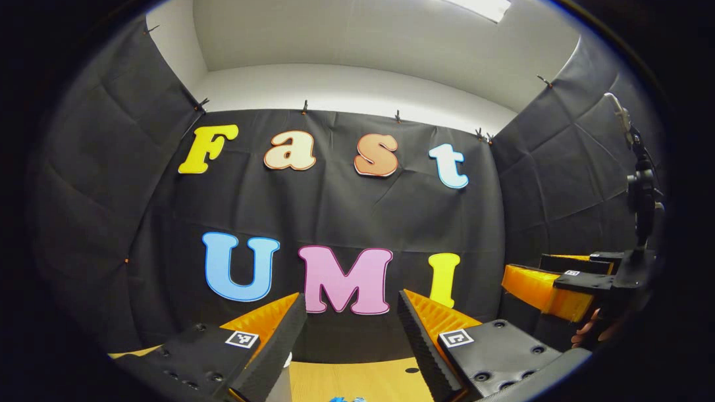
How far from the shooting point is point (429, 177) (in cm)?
90.0

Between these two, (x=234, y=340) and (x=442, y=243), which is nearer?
(x=234, y=340)

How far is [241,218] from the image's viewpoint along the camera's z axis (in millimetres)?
716

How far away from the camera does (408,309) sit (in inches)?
4.26

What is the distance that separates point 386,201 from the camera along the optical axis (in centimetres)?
83.2

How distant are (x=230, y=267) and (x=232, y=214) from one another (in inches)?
9.26

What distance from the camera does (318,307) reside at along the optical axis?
0.64 m

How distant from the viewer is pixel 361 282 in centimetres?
69.6

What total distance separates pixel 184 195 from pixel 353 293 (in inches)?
33.98

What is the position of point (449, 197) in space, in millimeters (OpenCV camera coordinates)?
(407, -21, 871)

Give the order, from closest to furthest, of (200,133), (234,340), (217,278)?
(234,340)
(217,278)
(200,133)

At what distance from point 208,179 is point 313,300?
722 mm

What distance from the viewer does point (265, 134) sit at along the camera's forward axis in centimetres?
88.3

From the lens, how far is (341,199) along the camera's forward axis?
801 millimetres

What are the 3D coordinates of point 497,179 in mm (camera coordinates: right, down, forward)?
(719, -125, 906)

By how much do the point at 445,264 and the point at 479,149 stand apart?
28.35 inches

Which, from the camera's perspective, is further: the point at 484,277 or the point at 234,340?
the point at 484,277

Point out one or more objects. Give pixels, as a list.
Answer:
- pale round container (278, 385)
- wooden desktop (356, 378)
